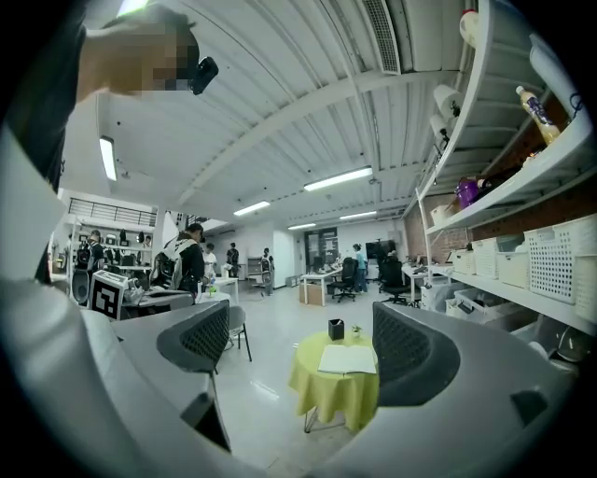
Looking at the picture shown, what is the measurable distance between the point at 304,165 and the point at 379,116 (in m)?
1.435

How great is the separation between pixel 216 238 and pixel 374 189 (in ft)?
21.806

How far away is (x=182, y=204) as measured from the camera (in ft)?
10.931

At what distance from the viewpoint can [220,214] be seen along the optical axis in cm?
432.3

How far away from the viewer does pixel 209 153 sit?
184.0cm

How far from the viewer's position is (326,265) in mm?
4258

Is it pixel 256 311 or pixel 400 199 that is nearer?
pixel 256 311

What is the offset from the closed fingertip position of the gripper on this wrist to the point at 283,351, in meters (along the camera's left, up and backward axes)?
(0.192, -1.466, -1.426)

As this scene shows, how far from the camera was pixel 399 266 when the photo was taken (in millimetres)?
2835

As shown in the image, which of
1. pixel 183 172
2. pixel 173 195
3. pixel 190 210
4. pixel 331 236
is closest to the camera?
pixel 183 172

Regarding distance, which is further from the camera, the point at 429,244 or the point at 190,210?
the point at 190,210

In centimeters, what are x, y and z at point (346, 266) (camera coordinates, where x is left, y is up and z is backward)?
(-134.3, -87.4, -376.9)

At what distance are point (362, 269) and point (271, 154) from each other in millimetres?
3794

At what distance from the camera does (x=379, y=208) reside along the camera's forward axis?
4.182m

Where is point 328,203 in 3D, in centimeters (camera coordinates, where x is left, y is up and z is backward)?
(-95.0, 97.5, -429.2)

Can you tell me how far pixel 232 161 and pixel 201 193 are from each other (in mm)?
1572

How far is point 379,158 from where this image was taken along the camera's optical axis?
2132 millimetres

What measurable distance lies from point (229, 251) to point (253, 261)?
1200 millimetres

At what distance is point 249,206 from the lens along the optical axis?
316.7 centimetres

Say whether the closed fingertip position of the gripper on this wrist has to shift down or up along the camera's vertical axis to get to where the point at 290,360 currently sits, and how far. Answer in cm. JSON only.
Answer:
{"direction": "down", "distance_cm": 143.3}

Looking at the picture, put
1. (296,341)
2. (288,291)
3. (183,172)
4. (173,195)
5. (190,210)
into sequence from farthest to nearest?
(288,291) > (190,210) > (173,195) > (183,172) > (296,341)

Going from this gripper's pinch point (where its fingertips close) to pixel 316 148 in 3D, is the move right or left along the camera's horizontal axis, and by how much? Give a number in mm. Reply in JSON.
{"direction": "right", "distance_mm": 293}

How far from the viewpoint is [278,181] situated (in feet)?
9.478

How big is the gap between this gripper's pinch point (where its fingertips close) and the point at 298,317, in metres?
2.962

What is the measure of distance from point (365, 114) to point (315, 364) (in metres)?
2.112

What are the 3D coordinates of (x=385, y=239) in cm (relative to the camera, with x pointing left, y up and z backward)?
(-330.6, -16.2, -484.8)

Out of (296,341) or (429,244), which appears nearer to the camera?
(429,244)
